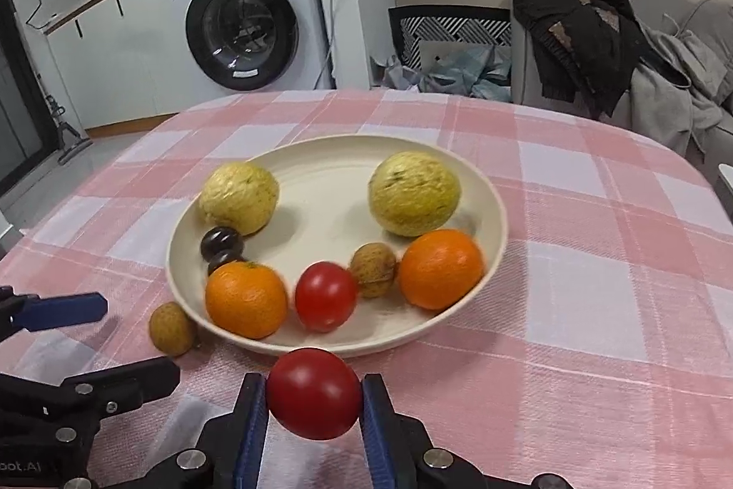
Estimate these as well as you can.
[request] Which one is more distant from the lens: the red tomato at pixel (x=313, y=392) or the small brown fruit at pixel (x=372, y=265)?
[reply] The small brown fruit.
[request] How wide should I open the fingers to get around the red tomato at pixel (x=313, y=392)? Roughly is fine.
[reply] Approx. 0.03 m.
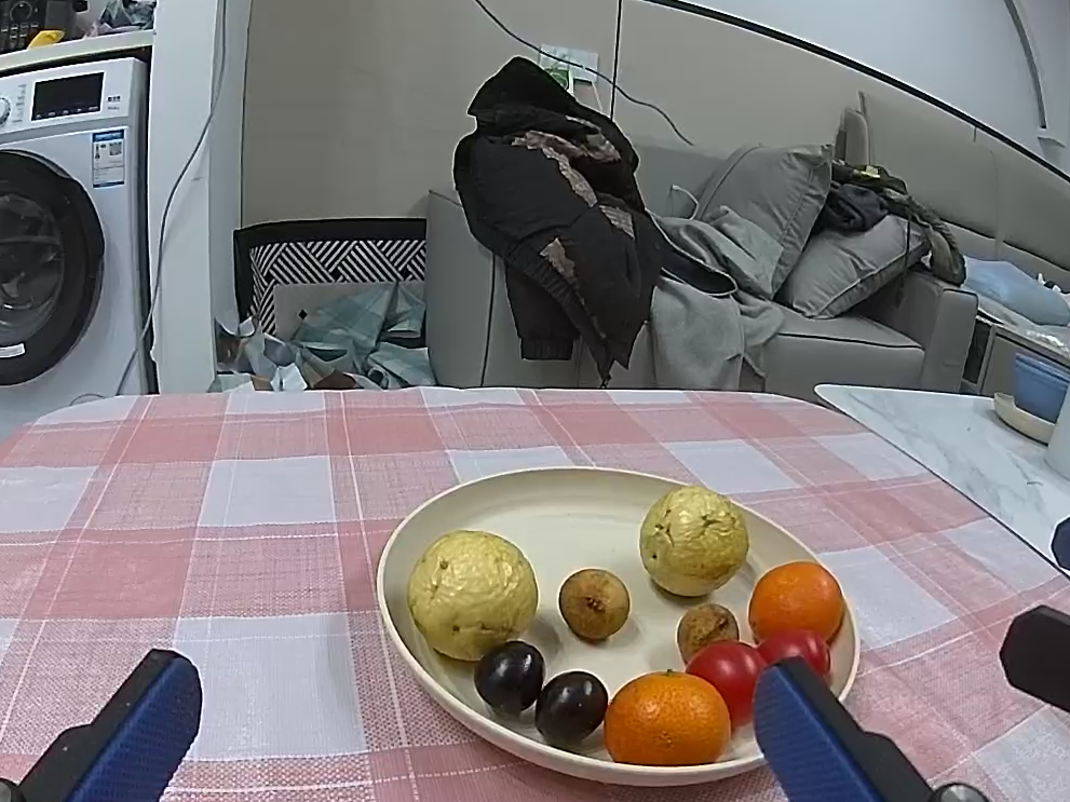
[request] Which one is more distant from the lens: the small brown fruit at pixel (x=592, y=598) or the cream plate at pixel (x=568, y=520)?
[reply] The cream plate.
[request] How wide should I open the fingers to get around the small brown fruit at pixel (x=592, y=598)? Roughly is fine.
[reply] Approx. 0.03 m.
